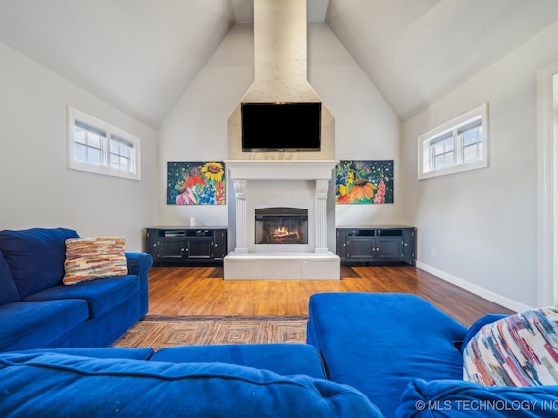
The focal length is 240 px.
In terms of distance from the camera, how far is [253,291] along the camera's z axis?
311 centimetres

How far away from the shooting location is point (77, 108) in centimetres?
289

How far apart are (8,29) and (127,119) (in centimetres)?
177

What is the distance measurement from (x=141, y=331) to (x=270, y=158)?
9.53 ft

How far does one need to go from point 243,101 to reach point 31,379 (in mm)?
4102

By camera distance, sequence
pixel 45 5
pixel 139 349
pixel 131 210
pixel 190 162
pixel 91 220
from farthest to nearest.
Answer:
pixel 190 162 → pixel 131 210 → pixel 91 220 → pixel 45 5 → pixel 139 349

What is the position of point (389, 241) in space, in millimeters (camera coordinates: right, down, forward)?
(1946, 571, 4211)

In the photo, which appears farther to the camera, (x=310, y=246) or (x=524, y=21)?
(x=310, y=246)

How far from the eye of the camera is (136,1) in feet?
8.92

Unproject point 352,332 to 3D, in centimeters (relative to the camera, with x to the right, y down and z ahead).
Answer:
(35, 59, 114)

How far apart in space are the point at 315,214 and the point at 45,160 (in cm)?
350

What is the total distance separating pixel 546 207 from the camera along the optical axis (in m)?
2.18

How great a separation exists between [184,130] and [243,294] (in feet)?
11.0

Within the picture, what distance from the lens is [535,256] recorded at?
2271mm

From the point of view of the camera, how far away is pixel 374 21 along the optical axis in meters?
3.49

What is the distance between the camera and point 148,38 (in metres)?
3.14

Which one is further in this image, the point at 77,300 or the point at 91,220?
the point at 91,220

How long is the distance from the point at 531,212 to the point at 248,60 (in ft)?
15.7

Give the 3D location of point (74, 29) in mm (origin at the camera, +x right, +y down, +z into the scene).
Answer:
(-2076, -1815, 2432)

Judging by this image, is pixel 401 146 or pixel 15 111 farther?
pixel 401 146

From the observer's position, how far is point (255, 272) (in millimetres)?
3609

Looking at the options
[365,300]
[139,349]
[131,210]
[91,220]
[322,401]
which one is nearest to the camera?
[322,401]

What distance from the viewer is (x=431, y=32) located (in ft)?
9.66
